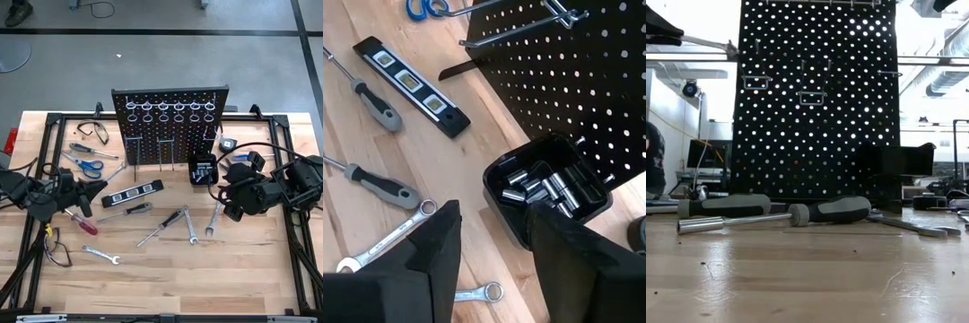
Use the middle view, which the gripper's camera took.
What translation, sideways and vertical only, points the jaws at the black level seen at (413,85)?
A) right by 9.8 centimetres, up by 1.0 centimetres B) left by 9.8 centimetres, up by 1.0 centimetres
B
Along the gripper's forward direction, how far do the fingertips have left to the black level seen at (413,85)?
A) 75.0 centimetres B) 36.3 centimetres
B
